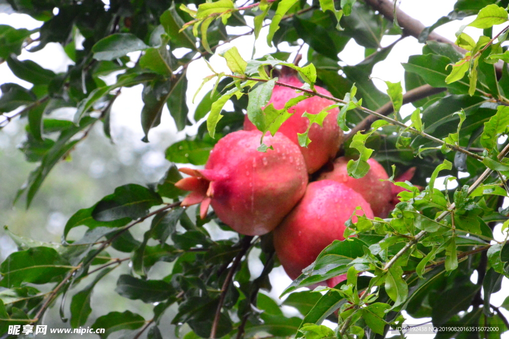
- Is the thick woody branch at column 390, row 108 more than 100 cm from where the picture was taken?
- No
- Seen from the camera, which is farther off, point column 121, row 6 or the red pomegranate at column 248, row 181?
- Point column 121, row 6 lies farther out.
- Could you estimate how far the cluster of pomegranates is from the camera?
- Roughly 57.8 cm from the viewpoint.
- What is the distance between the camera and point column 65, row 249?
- Somewhere near 68.1 cm.
